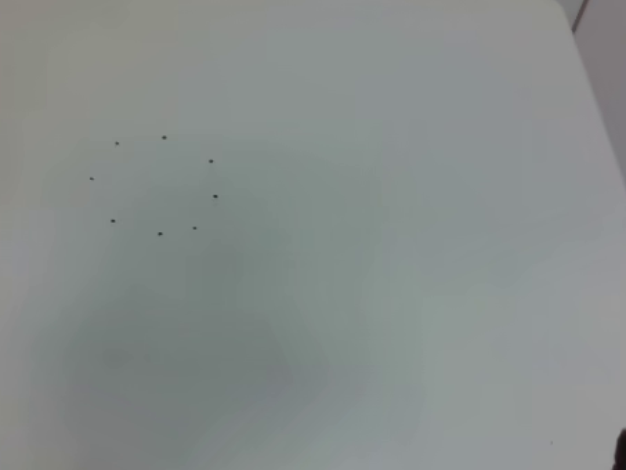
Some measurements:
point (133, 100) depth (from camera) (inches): 19.6
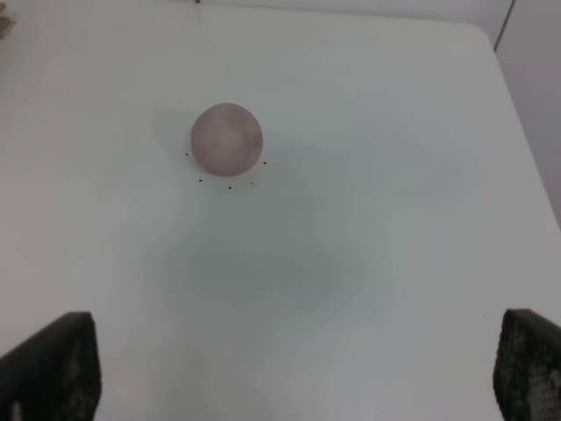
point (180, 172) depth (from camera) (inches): 17.4
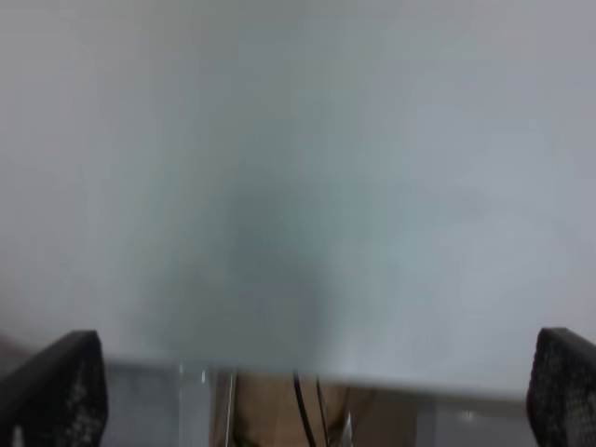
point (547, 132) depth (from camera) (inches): 8.2
